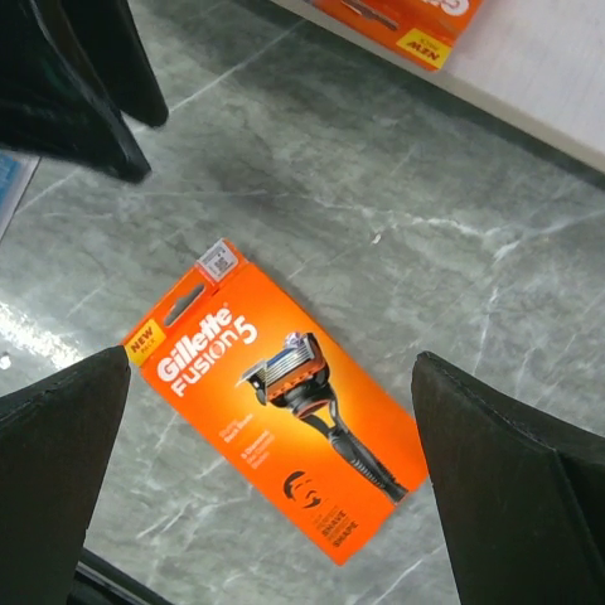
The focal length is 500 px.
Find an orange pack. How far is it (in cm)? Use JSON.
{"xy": [253, 372], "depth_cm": 31.3}
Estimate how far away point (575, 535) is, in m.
0.064
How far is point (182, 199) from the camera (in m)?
0.339
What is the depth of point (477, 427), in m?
0.098
